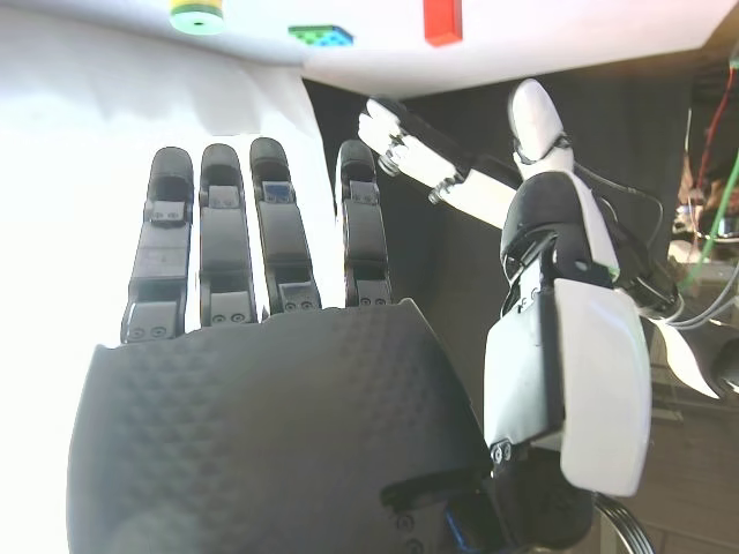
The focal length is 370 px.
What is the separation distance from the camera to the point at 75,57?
394mm

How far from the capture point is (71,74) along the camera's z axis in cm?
38.9
